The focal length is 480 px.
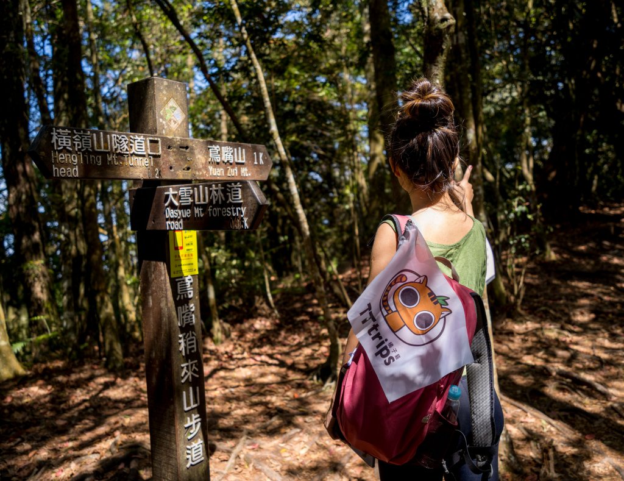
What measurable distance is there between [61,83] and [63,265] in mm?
2830

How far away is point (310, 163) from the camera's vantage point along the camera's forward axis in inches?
432

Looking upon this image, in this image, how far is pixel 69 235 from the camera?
24.4ft

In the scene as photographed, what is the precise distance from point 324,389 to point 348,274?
475 cm

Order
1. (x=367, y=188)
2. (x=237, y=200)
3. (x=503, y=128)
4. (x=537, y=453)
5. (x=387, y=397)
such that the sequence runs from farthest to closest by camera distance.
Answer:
(x=367, y=188)
(x=503, y=128)
(x=537, y=453)
(x=237, y=200)
(x=387, y=397)

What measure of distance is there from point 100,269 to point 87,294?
1072 mm

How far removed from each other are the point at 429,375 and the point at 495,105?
11.2 metres

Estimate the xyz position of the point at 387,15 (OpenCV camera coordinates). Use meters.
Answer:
(1.03, -3.07, 6.60)

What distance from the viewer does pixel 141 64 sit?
11789 mm

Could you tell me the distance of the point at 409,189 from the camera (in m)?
1.81

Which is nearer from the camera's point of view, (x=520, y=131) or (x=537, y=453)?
(x=537, y=453)

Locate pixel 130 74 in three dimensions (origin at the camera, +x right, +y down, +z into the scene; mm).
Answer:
(-4289, -3923, 11383)

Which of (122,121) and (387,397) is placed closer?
(387,397)

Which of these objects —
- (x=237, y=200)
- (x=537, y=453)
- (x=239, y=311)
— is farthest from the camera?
(x=239, y=311)

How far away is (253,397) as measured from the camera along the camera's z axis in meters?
5.84

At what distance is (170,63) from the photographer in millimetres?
11734

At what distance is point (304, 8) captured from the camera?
25.7ft

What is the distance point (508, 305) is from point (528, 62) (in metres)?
5.41

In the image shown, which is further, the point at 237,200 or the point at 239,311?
the point at 239,311

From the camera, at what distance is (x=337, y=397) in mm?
1626

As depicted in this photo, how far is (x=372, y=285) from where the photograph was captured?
60.9 inches

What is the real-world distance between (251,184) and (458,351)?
1477 mm

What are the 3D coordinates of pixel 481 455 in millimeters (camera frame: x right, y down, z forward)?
(589, 746, 1675)
